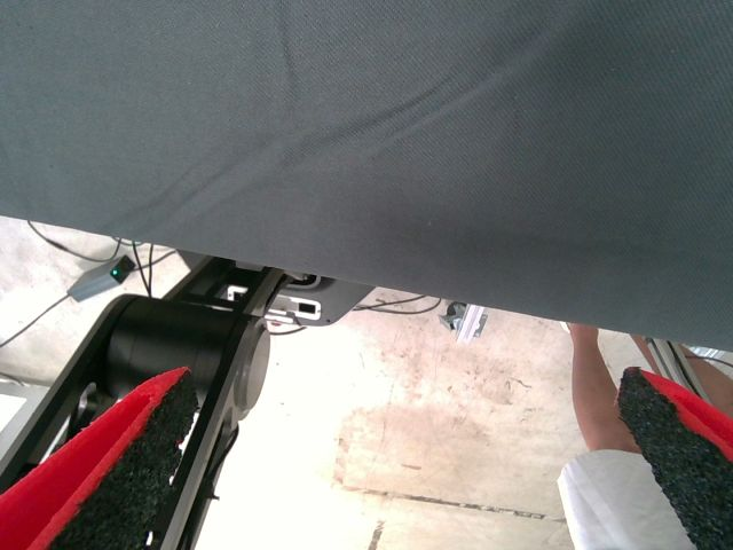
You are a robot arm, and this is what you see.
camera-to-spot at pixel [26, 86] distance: 156 mm
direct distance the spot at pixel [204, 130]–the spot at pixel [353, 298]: 765 mm
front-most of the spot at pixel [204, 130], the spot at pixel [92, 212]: the spot at pixel [204, 130]
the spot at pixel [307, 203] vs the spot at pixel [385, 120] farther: the spot at pixel [307, 203]
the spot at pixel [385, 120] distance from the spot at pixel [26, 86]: 129 mm
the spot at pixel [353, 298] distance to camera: 919 mm
